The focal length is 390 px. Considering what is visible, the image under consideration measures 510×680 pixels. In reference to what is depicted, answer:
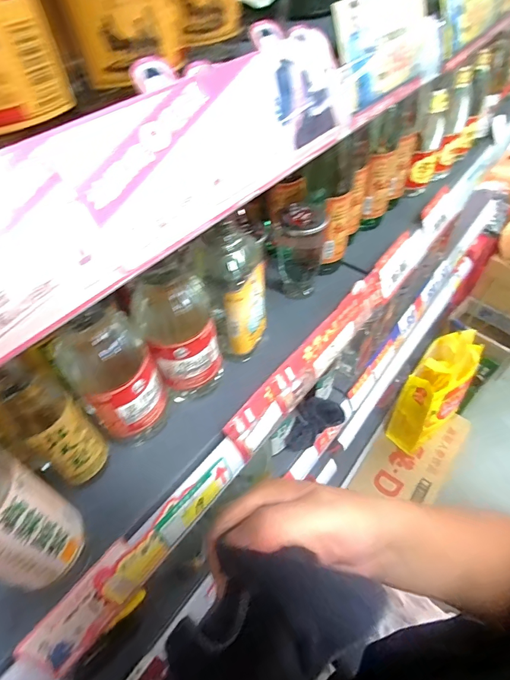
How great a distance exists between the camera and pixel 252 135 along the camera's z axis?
0.672 ft

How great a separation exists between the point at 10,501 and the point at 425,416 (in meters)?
1.206

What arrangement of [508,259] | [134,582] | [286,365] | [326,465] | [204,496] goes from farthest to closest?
[508,259] > [326,465] > [286,365] > [204,496] > [134,582]

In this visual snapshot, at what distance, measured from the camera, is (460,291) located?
4.895 feet

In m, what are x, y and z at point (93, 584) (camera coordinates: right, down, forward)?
(-0.133, 0.201, 0.321)

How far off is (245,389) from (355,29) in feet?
1.275

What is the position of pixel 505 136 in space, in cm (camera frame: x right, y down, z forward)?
(50.8, -41.3, 78.9)

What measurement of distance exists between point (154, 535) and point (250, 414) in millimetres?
147

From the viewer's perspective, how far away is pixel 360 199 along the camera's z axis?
0.548m

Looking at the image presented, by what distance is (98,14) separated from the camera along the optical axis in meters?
0.167

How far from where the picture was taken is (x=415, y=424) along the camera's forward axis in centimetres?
125.8

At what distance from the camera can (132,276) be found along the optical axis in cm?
17.5

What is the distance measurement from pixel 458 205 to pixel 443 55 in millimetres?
427

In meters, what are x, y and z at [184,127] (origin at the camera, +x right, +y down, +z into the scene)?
(-0.033, -0.099, 0.180)

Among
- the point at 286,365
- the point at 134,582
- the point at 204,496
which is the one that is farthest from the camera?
the point at 286,365

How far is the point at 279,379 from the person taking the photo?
1.452ft

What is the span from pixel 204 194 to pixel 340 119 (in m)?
0.126

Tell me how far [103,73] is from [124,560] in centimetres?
35.4

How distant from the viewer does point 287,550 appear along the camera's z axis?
20.9 centimetres

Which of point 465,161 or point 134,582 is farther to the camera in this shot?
point 465,161

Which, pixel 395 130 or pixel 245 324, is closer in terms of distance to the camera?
pixel 245 324

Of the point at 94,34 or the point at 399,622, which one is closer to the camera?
the point at 94,34

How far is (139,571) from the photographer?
13.52 inches
